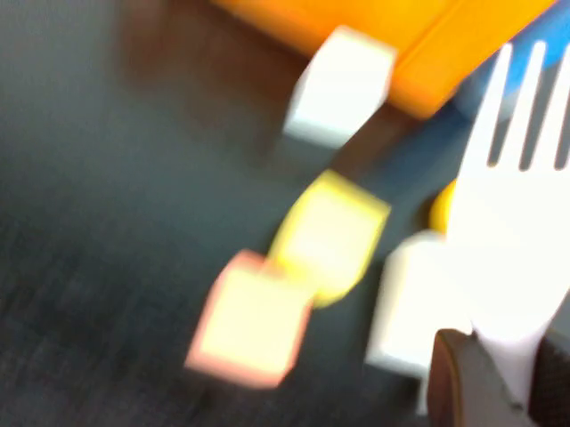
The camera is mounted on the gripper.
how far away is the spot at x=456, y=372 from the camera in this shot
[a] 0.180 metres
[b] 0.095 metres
b
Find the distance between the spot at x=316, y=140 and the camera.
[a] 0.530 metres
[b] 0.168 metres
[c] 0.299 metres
c
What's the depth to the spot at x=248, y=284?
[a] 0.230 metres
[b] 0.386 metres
a
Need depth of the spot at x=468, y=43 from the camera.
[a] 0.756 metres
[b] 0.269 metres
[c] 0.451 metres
b
